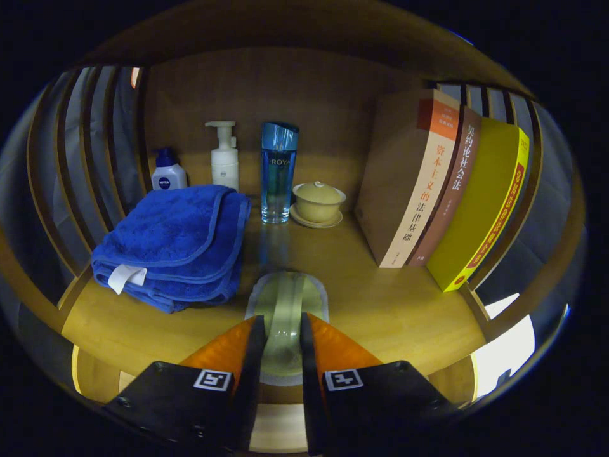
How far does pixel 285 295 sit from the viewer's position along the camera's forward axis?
0.140m

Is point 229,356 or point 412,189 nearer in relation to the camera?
point 229,356

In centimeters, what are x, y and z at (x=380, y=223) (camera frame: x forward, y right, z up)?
(28.8, 11.0, 0.9)

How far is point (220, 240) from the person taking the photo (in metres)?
0.192

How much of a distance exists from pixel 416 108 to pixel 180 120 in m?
0.358

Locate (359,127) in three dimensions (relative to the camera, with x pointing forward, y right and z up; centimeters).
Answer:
(31.7, 10.1, 20.2)

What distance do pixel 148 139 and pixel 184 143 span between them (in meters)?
0.083

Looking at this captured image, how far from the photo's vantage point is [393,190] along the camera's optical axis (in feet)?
0.838

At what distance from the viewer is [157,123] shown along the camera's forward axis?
25.4cm

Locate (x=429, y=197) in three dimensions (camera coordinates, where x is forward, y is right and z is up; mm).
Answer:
(212, 148, 44)

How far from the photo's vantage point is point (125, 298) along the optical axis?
0.512 feet

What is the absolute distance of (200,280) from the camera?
0.529 feet

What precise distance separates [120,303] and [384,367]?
0.255 meters

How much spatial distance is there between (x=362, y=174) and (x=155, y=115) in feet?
1.336

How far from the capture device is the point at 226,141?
27.8 centimetres

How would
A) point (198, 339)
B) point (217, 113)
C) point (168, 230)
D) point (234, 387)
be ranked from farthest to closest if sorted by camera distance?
point (217, 113) > point (168, 230) > point (198, 339) > point (234, 387)

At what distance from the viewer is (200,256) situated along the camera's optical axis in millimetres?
174

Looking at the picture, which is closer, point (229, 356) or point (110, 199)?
point (229, 356)

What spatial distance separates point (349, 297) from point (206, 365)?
182mm

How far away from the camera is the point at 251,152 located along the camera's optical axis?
32.3cm

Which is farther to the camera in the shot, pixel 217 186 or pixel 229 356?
pixel 217 186

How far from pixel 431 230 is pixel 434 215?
25 millimetres

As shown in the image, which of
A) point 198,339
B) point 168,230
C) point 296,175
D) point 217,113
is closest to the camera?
point 198,339
